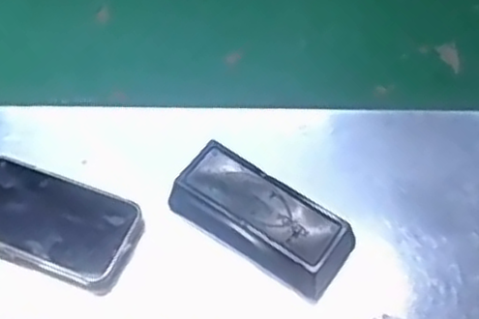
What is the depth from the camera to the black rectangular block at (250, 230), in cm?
61.0
